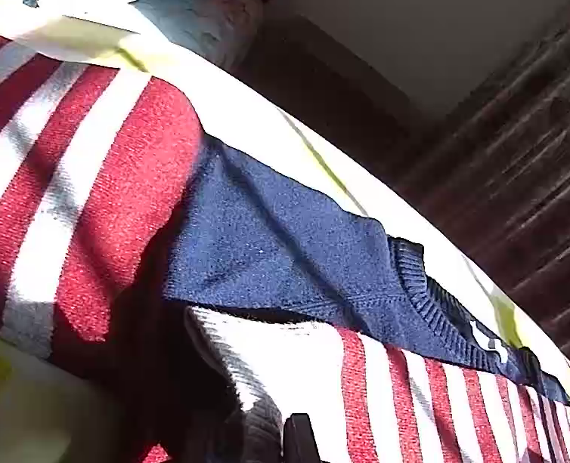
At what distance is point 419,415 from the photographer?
17.9 centimetres

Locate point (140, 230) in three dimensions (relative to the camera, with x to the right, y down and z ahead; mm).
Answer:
(-50, -1, 157)

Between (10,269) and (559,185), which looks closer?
(10,269)

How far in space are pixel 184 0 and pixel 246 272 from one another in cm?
95.6

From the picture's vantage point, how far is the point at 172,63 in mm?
266

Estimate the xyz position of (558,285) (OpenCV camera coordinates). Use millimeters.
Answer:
(526, 84, 784)

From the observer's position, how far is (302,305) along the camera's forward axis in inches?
7.58

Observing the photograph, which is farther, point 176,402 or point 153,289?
point 153,289

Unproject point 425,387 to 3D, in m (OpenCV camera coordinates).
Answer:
(0.064, 0.067, 0.193)

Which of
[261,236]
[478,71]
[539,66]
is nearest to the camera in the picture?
[261,236]

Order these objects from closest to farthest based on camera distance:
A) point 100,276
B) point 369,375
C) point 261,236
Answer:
point 100,276 → point 369,375 → point 261,236

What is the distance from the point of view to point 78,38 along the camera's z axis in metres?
0.23

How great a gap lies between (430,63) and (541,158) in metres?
0.59

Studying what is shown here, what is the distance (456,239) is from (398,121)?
0.41m

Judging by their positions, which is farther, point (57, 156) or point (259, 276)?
point (259, 276)

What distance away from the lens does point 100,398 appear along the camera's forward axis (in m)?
0.12

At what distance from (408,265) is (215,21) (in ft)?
2.87

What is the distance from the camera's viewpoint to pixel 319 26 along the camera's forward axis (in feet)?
4.87

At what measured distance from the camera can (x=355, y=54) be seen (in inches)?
59.80

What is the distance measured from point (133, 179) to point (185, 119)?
0.05m

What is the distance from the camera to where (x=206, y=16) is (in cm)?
94.5

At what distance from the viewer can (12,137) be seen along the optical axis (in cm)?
14.7
